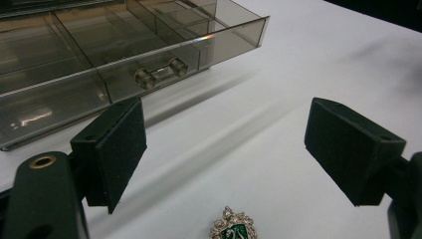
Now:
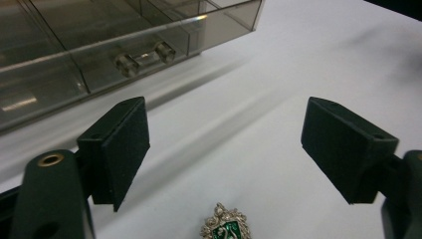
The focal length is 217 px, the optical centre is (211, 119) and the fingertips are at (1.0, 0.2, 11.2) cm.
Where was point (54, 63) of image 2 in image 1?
[83, 77]
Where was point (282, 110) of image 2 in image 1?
[288, 120]
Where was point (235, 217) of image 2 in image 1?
[242, 220]
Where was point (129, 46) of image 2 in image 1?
[146, 61]
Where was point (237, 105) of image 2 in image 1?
[245, 115]
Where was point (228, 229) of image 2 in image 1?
[236, 232]
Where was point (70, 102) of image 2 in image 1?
[94, 111]
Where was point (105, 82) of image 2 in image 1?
[124, 93]
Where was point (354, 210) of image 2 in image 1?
[361, 214]
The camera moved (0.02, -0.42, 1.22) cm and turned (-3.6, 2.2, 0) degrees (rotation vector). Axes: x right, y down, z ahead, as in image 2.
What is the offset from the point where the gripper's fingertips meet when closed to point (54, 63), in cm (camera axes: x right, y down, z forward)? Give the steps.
Match in image 1: (83, 77)
Lens distortion: small
With the camera's turn undone = (83, 77) rotated by (3.6, -2.2, 0) degrees = (70, 61)
Disparity in x = 70 − 54 = 16 px
Pixels from centre = 70 − 211 = -141 px
Depth = (focal length × move right − pixels from centre × move ahead) / disparity = (217 × 0.02 − (-141) × 1.22) / 16 = (4.34 − (-172.02)) / 16 = 176.36 / 16 = 11.0 cm
Right of the camera ≈ -8.1 cm
Down from the camera ≈ -2.9 cm
Offset = (right, down, depth) − fingertips = (-8.1, -2.9, 11.0) − (1.0, 0.2, 11.2) = (-9.1, -3.1, -0.2) cm
If I closed now, would that point be between the fingertips? no
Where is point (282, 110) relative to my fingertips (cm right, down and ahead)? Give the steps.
Match in image 1: (288, 120)
Lens distortion: small
With the camera's turn undone = (288, 120) rotated by (3.6, -2.2, 0) degrees = (279, 106)
Disparity in y = 106 − 110 = -4 px, too small to triangulate
Estimated depth ≈ 23.5 cm
Right of the camera = (x − centre x) × depth / focal length = (282 − 211) × 23.5 / 217 = 7.7 cm
Down from the camera = (y − centre y) × depth / focal length = (110 − 119) × 23.5 / 217 = -1.0 cm
Offset = (right, down, depth) − fingertips = (7.7, -1.0, 23.5) − (1.0, 0.2, 11.2) = (6.7, -1.2, 12.3) cm
If I closed now, would that point be between the fingertips? no
